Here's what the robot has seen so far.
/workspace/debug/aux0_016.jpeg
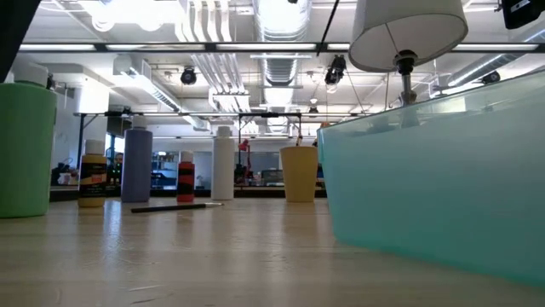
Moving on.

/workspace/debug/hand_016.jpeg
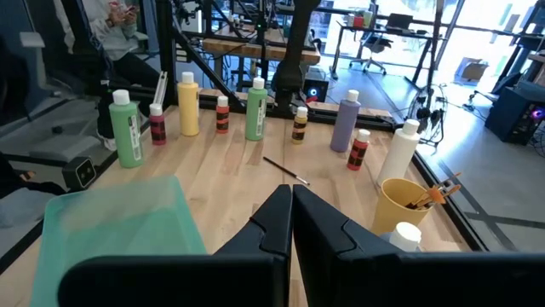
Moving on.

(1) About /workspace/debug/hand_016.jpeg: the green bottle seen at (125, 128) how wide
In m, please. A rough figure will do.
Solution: The green bottle seen at (125, 128): about 0.05 m.
